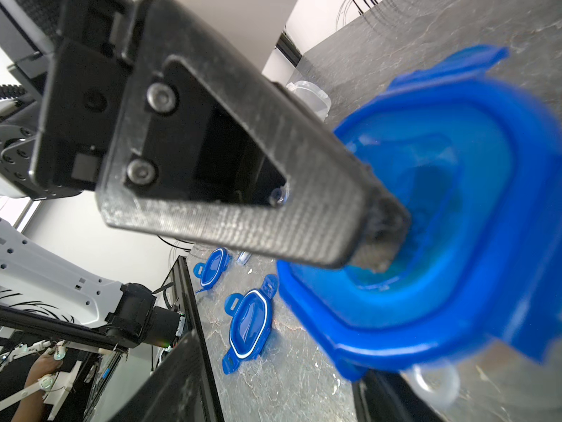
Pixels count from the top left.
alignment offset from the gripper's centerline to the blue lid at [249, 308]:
0.038 m to the left / 0.190 m down
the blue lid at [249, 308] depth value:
0.348 m
